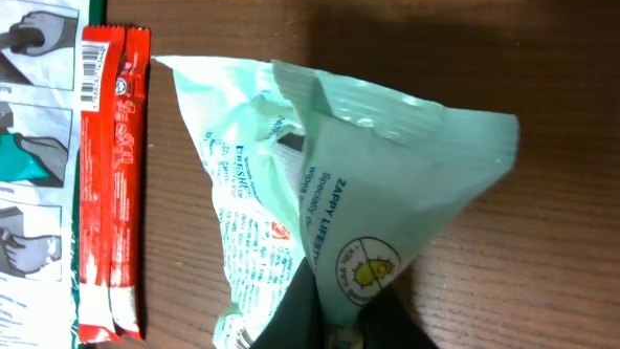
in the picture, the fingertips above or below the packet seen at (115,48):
below
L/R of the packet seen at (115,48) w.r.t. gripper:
left
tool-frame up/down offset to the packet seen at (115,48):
0.05 m up
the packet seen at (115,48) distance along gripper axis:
0.09 m
